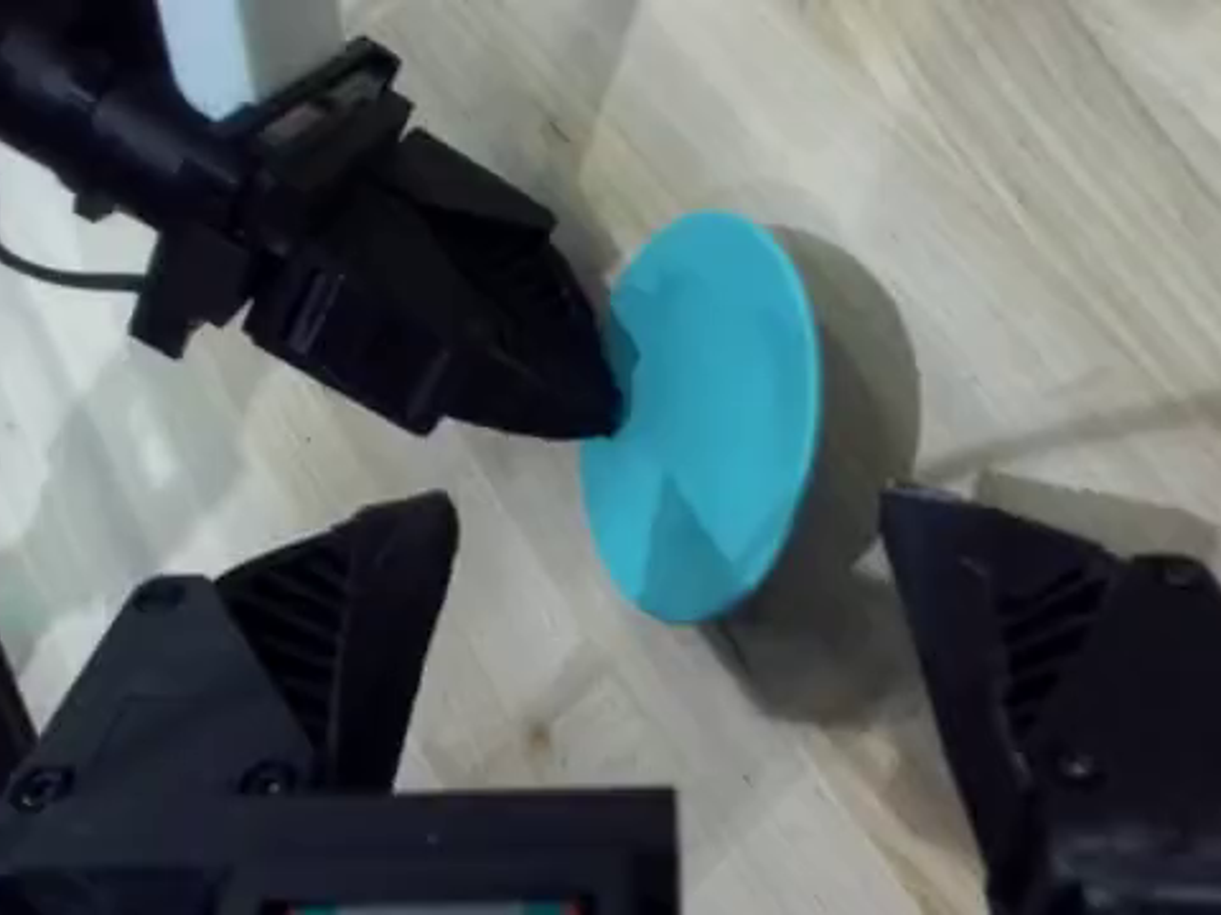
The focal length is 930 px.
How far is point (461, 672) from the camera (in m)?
0.34
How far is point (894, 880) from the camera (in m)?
0.26
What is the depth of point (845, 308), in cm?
26.5
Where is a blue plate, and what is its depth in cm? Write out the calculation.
Location: (698, 474)
Opposite edges: (666, 618), (745, 219)
Size in the image = √((745 − 666)² + (618 − 219)²) = 407 px
Real size ≈ 11.1 cm
Distance from the camera = focal length × real size ÷ size in the image = 930 × 11.1 ÷ 407 = 25.4 cm
